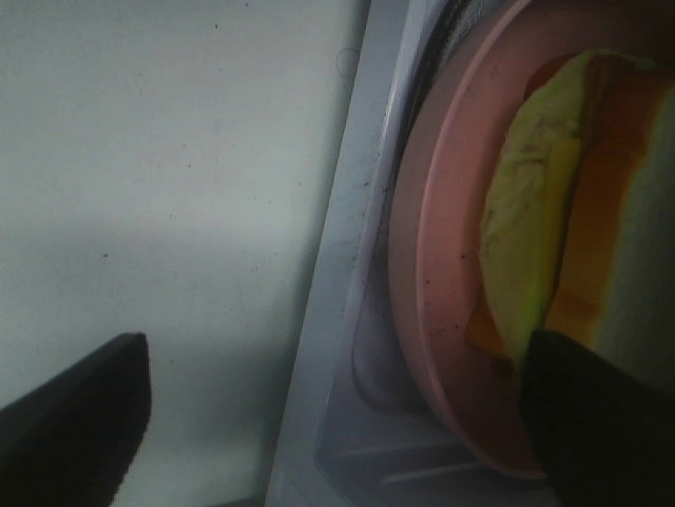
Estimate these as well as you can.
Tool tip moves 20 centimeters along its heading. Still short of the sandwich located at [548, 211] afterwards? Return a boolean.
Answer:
False
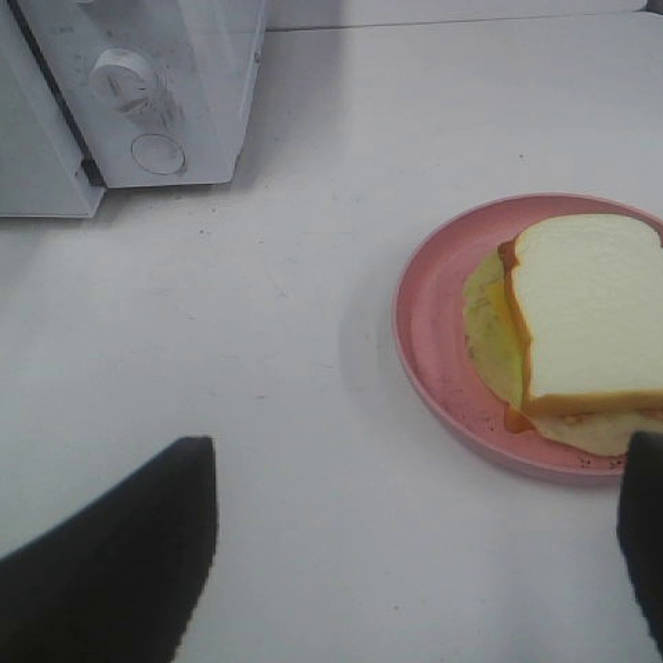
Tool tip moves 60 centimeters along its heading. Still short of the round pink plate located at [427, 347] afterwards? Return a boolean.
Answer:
False
